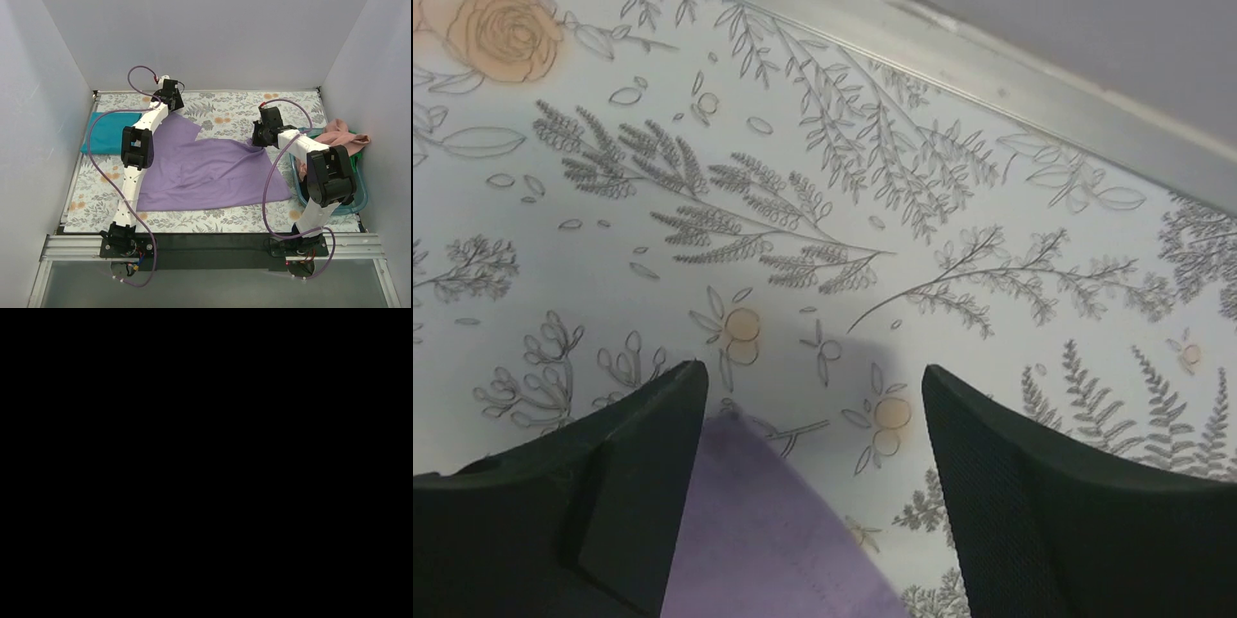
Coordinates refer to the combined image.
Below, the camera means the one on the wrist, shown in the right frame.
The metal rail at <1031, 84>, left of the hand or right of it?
right

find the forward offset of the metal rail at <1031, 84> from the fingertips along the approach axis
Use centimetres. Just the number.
9.0

